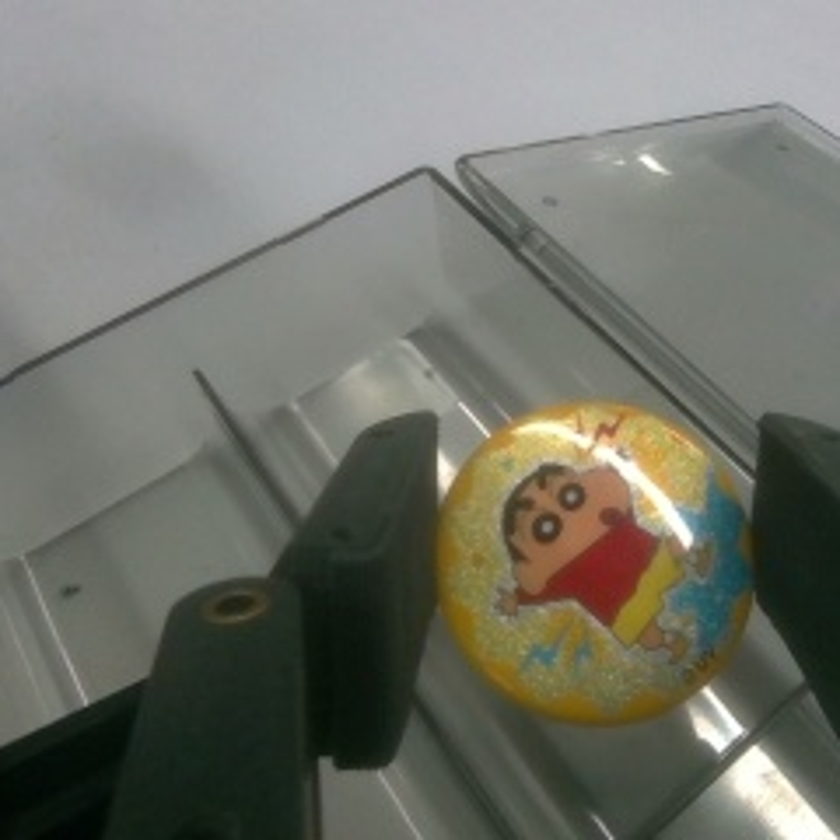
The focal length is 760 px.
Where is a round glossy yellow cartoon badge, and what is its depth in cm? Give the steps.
Location: (596, 579)
Edges: (595, 404), (595, 722)
Size in pixels = 722 - 404 = 318 px
Physical size ≈ 3.7 cm
Depth = focal length × physical size / size in pixels = 760 × 3.7 / 318 = 8.8 cm
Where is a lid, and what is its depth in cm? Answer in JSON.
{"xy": [817, 302], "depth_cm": 19.6}
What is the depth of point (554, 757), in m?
0.14
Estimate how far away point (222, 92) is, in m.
0.25
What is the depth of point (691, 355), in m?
0.19
